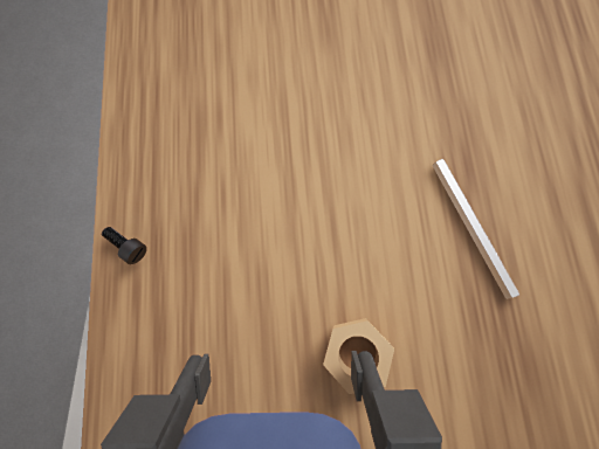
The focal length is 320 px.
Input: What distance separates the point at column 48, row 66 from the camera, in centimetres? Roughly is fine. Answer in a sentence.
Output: The z-distance from the camera to the point at column 48, row 66 is 139 centimetres.
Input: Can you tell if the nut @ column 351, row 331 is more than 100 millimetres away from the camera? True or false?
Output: true
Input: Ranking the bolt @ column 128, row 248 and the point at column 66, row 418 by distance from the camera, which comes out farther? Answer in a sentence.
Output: Between the bolt @ column 128, row 248 and the point at column 66, row 418, the object deeper in the scene is the point at column 66, row 418.
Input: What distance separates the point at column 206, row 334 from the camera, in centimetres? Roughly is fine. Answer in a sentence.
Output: Looking through the camera, the point at column 206, row 334 is about 19 centimetres away.
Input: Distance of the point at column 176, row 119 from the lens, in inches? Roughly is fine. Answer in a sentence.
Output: From the viewpoint of this photo, the point at column 176, row 119 is 9 inches away.
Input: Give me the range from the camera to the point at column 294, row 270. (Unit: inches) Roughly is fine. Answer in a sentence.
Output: The point at column 294, row 270 sits 8 inches from the camera.
